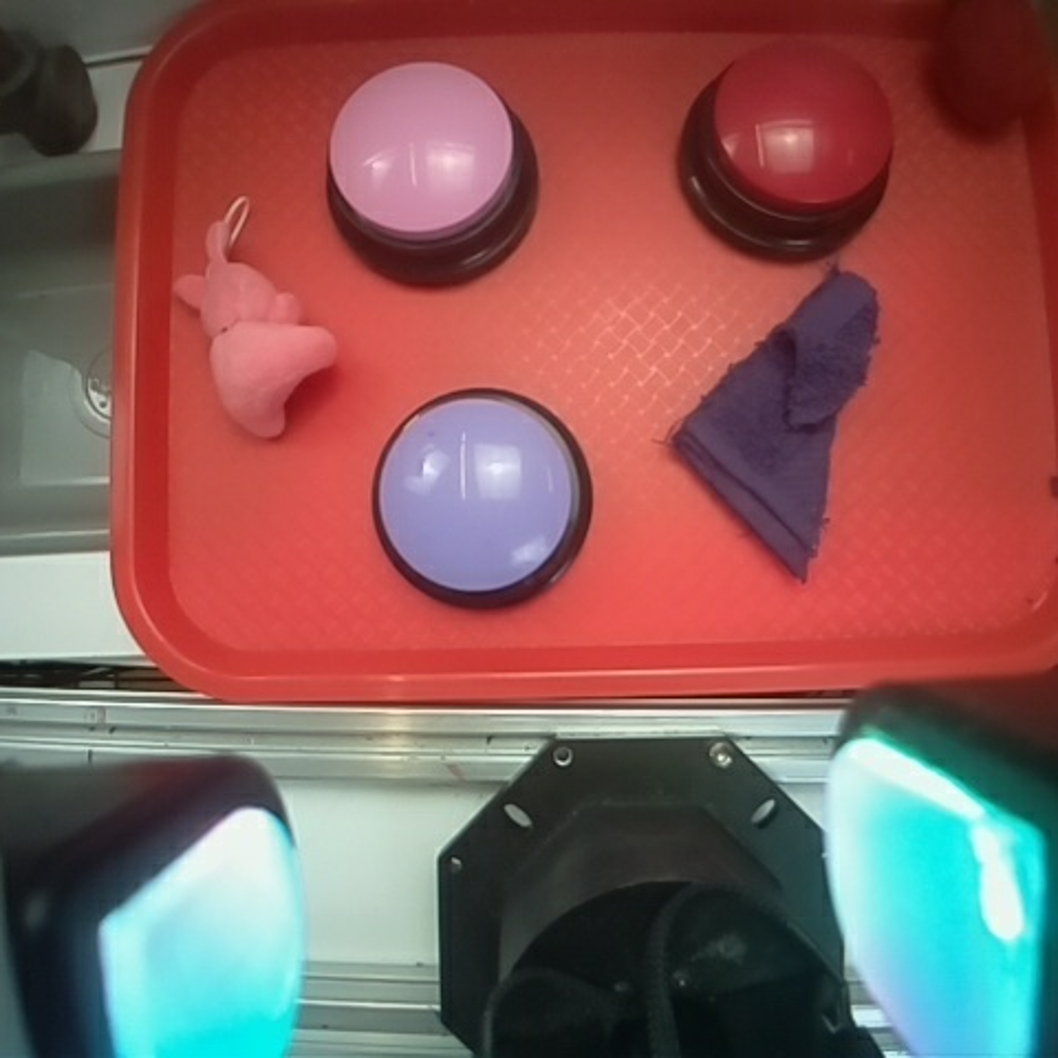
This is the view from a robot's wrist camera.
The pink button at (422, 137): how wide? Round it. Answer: about 7 cm
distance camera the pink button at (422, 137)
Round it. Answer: about 29 cm
